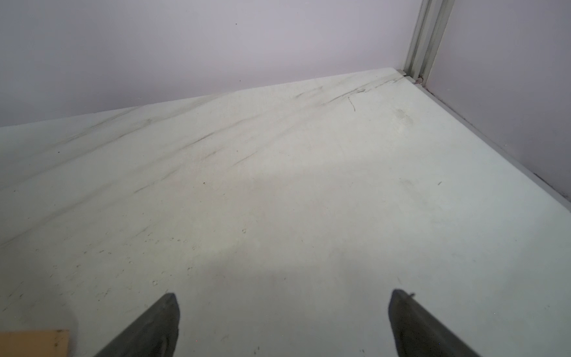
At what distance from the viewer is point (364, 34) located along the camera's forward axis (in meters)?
0.362

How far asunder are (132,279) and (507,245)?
0.911 feet

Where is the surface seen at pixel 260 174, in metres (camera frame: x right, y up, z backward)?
(-0.027, 0.004, -0.227)

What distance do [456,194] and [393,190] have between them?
0.051 meters

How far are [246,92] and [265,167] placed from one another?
17.2 centimetres

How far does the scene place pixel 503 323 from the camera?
0.133m

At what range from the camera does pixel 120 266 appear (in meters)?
0.168

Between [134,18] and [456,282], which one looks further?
[134,18]

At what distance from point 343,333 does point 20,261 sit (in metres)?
0.258

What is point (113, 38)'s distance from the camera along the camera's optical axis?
0.311 m

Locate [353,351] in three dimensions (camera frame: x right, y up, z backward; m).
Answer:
(0.039, -0.093, -0.127)

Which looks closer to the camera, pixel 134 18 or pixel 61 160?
pixel 61 160

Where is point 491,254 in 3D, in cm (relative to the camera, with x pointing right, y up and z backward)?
(14.7, -5.1, -16.0)

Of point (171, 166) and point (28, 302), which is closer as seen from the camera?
point (28, 302)

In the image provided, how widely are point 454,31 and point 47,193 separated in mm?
560

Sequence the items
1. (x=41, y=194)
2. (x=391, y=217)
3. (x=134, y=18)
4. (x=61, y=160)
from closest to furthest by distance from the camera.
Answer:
(x=391, y=217), (x=41, y=194), (x=61, y=160), (x=134, y=18)

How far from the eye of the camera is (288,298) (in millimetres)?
148

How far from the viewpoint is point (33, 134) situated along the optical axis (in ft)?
1.021

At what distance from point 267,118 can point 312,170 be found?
0.110m

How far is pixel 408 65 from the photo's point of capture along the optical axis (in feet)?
1.312

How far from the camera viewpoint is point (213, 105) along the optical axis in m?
0.331

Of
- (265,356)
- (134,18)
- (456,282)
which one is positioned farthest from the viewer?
(134,18)

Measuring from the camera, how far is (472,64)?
1.029ft
